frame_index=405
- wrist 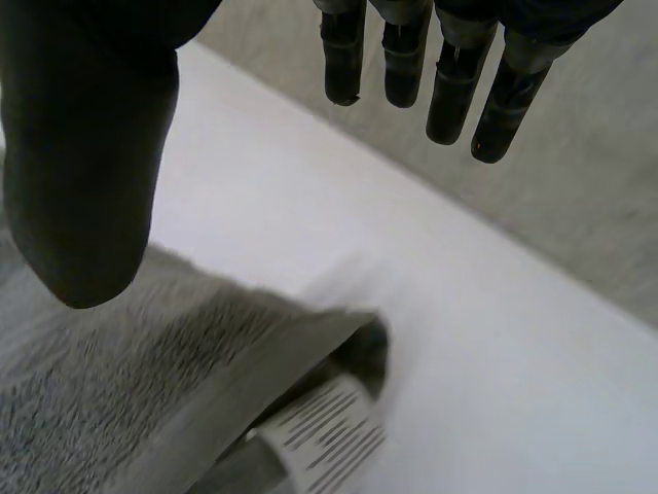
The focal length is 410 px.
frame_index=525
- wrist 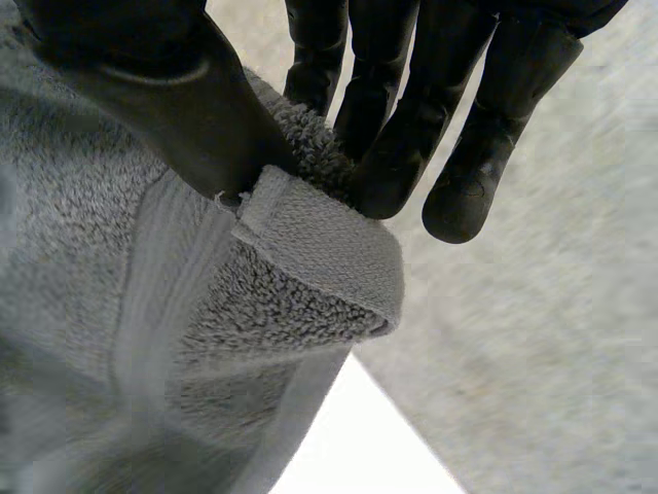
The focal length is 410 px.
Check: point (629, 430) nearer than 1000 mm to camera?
Yep
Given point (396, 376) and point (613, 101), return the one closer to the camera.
The nearer one is point (613, 101).
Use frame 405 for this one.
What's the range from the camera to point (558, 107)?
Approximately 496 mm.
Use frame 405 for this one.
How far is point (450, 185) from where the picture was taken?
Its depth is about 599 mm.
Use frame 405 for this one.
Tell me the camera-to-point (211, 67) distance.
Approximately 670 mm.
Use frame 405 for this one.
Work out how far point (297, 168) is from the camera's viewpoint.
Somewhere near 494 mm.
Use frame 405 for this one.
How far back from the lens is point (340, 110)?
Somewhere near 653 mm.
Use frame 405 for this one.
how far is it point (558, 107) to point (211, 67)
Somewhere around 524 mm.
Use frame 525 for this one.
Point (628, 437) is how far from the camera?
That's 559 mm.
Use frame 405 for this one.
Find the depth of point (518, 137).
Looks like 529 mm.
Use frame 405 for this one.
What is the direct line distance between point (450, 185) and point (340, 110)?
Just about 213 mm.
